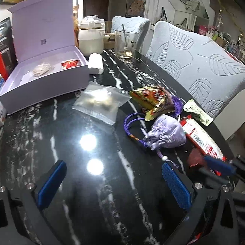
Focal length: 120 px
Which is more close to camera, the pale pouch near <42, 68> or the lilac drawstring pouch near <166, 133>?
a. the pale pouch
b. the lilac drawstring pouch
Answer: b. the lilac drawstring pouch
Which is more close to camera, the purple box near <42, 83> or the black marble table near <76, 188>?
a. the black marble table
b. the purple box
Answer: a. the black marble table
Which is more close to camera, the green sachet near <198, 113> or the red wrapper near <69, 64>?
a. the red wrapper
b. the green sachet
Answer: b. the green sachet
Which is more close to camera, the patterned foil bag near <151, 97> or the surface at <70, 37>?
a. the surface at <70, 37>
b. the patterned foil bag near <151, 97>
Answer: b. the patterned foil bag near <151, 97>
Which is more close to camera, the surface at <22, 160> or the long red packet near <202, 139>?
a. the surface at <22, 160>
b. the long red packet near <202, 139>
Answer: a. the surface at <22, 160>
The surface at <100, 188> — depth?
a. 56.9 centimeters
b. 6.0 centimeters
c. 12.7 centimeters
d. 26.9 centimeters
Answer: c. 12.7 centimeters
